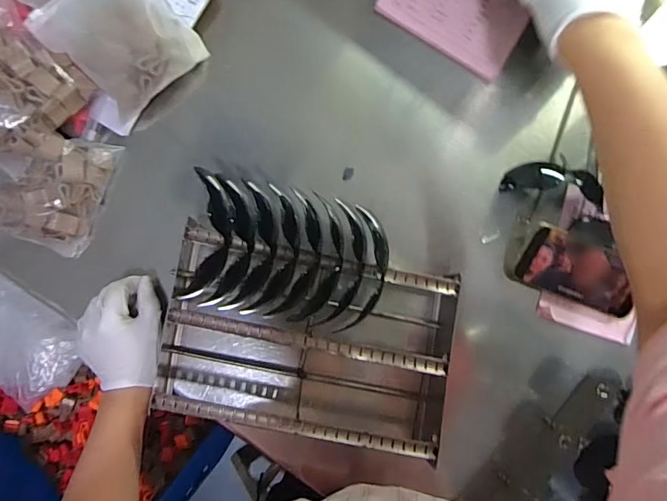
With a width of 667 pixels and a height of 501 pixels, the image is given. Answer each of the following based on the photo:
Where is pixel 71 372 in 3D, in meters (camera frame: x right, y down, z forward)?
(-0.391, 0.182, 0.703)

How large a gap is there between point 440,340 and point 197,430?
0.405 metres

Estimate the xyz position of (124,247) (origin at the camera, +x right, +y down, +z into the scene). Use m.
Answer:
(-0.253, -0.003, 0.569)

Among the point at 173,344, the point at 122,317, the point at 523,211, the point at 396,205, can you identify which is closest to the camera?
the point at 122,317

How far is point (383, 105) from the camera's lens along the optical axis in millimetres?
680

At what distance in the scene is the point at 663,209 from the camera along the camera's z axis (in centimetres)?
31.4

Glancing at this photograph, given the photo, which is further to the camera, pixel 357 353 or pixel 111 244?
pixel 111 244

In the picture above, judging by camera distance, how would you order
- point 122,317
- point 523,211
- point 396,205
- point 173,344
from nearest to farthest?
point 122,317 < point 173,344 < point 523,211 < point 396,205

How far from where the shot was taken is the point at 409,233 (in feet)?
2.601

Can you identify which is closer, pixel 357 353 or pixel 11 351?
pixel 357 353

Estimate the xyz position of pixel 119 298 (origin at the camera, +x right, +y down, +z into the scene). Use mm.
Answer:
(-224, 50, 492)

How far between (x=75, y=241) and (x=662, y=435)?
1.826 ft

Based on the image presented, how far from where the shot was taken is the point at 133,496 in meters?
0.485

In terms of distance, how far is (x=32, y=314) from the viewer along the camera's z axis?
66.2 centimetres

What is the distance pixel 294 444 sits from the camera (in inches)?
23.09

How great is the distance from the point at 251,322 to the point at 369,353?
0.425ft

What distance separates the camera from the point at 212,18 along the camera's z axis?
0.582 m

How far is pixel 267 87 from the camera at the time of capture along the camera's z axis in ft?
1.942

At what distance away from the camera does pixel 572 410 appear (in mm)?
558

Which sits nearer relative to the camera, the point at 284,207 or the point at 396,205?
the point at 284,207

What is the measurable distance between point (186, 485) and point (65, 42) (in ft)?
1.795

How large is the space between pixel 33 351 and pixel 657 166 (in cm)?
75.9

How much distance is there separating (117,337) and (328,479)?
323mm
